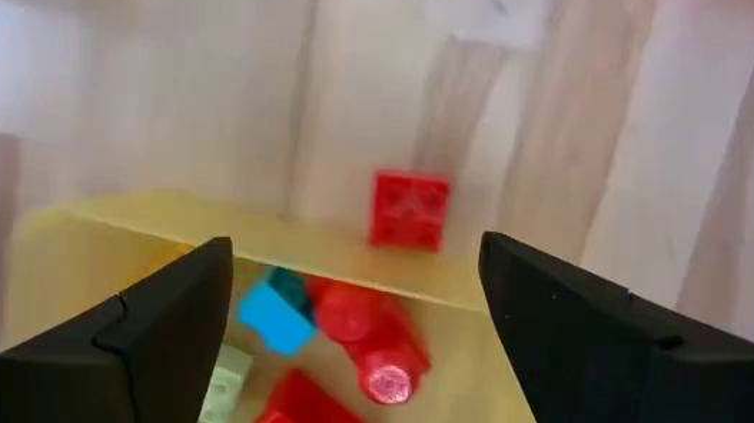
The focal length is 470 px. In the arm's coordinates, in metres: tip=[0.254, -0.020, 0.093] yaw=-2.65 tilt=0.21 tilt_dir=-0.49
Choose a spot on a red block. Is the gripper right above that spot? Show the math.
Red block: at (409, 210)
Where the gripper would land: (365, 173)
Gap right in the picture: about 0.021 m
Gap up in the picture: about -0.014 m
Picture right, in the arm's axes = (cos(yaw), sin(yaw)) = (cos(-2.65), sin(-2.65)) = (-0.882, -0.472)
Picture up, in the arm's axes = (-sin(yaw), cos(yaw)) = (0.472, -0.882)
Move = gap right * picture right + gap up * picture up = 0.021 * (-0.882, -0.472) + (-0.014) * (0.472, -0.882) = (-0.025, 0.002) m
Goal = tip + move = (0.254, -0.020) + (-0.025, 0.002) = (0.229, -0.018) m
Length of the move = sqrt((-0.025)^2 + 0.002^2) = 0.025 m
Lined up (within 0.02 m)? 0.025 >= 0.02, so no
